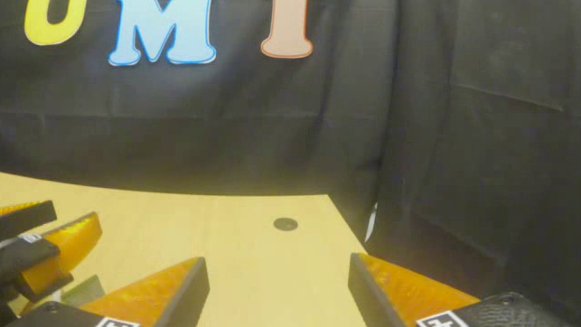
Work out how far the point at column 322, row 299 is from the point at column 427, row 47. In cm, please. 73.8
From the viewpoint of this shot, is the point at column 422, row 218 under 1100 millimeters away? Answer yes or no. Yes
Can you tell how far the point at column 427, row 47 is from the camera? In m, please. 0.676
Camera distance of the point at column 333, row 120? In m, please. 0.858
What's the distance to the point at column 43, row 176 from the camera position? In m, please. 0.751
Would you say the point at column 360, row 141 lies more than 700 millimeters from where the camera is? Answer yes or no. Yes
